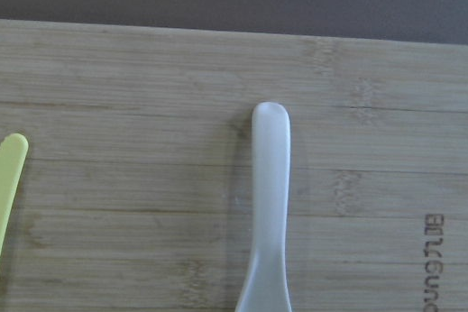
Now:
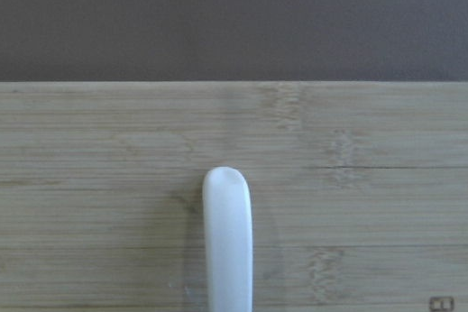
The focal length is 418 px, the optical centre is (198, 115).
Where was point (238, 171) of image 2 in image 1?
[281, 106]
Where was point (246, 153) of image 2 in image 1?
[289, 93]
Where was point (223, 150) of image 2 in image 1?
[270, 89]
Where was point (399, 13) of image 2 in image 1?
out of view
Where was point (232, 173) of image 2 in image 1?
[276, 106]
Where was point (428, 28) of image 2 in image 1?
[433, 4]
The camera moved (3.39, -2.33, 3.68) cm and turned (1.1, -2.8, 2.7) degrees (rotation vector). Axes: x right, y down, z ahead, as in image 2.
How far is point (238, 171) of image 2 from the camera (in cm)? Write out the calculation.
Match in image 1: (281, 106)
Lens distortion: small
Corrected for the turn = (281, 106) rotated by (-1.1, 2.8, -2.7) degrees = (302, 110)
Disparity in x = 302 - 238 = 64 px
Pixels from centre = 302 - 198 = 104 px
Depth = (focal length × move right - pixels from centre × move ahead) / disparity = (418 × 3.39 - 104 × 3.68) / 64 = (1417.02 - 382.72) / 64 = 1034.3 / 64 = 16.2 cm
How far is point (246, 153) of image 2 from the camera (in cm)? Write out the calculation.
Match in image 1: (289, 93)
Lens distortion: small
Corrected for the turn = (289, 93) rotated by (-1.1, 2.8, -2.7) degrees = (310, 96)
Disparity in x = 310 - 246 = 64 px
Pixels from centre = 310 - 198 = 112 px
Depth = (focal length × move right - pixels from centre × move ahead) / disparity = (418 × 3.39 - 112 × 3.68) / 64 = (1417.02 - 412.16) / 64 = 1004.86 / 64 = 15.7 cm
